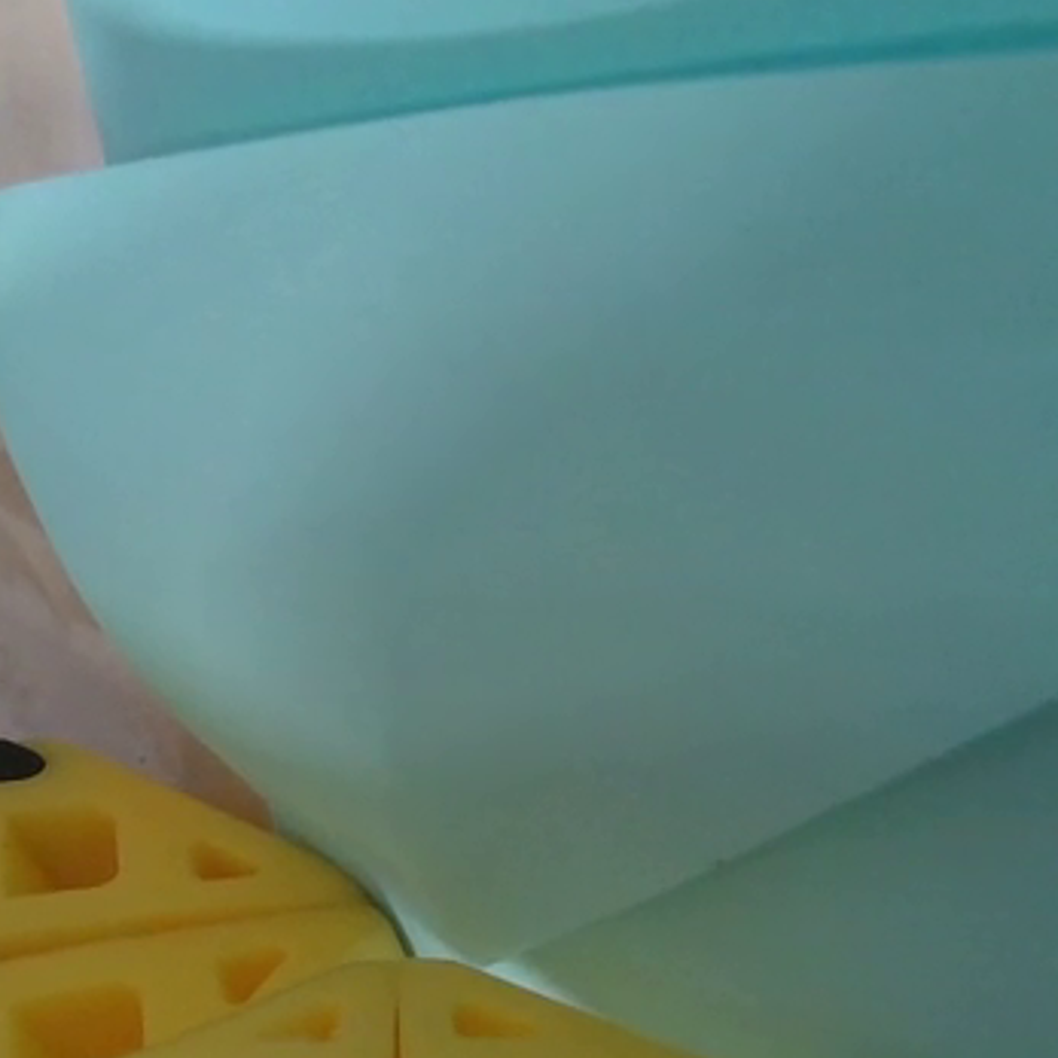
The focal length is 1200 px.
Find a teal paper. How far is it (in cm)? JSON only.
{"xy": [589, 480], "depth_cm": 7.1}
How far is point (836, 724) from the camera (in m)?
0.07
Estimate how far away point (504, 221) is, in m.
0.07
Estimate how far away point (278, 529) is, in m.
0.09
